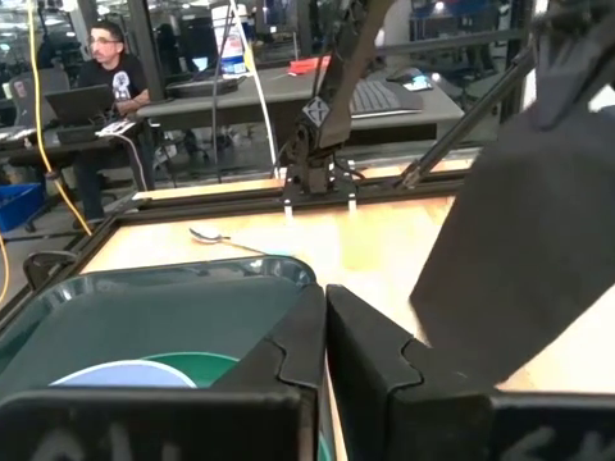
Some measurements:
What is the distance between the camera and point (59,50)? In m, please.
3.044 m

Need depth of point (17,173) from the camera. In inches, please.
123.3 in

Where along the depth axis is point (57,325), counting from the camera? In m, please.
0.457 m

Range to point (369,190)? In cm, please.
71.0 cm

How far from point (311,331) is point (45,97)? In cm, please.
239.5 cm

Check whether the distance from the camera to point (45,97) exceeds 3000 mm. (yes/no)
No

